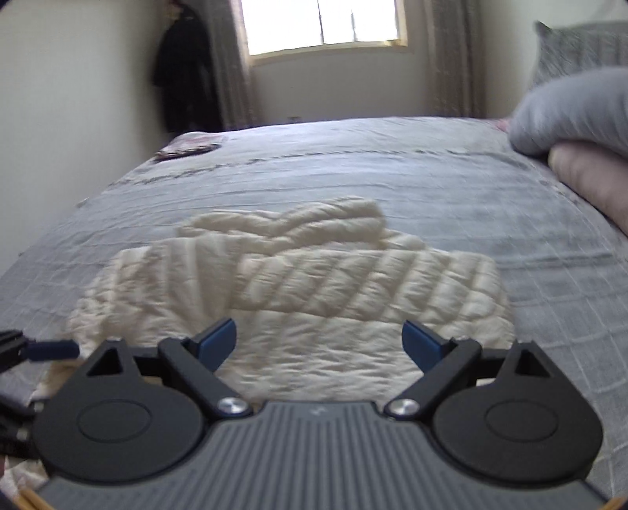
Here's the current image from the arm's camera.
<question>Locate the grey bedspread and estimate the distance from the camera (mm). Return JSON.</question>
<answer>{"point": [353, 176], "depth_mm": 644}</answer>
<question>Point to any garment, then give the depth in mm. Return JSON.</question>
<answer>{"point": [298, 283], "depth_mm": 274}</answer>
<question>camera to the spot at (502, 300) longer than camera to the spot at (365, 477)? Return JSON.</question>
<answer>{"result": true}</answer>
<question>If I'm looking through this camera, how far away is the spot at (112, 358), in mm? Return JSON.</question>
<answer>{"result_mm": 69}</answer>
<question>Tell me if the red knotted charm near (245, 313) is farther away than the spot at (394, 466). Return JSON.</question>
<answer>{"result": null}</answer>
